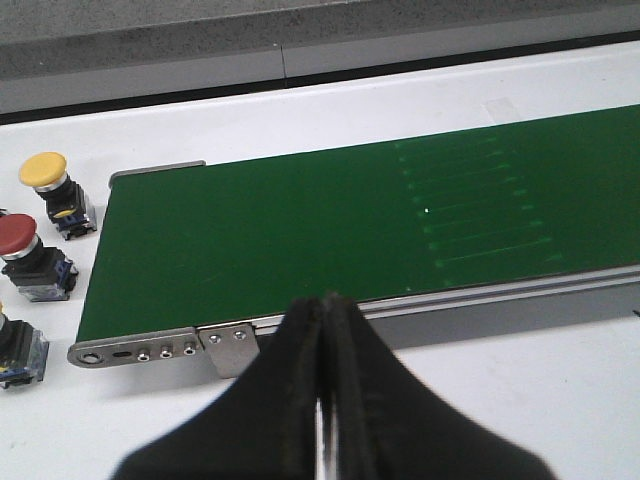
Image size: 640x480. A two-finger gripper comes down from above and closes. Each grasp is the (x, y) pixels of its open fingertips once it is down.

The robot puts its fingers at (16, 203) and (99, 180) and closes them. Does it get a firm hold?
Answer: Yes

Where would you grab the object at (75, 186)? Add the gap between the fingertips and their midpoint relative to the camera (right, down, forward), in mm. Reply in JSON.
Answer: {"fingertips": [[24, 210], [91, 175]], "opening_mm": 59, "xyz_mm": [-227, -22, 428]}

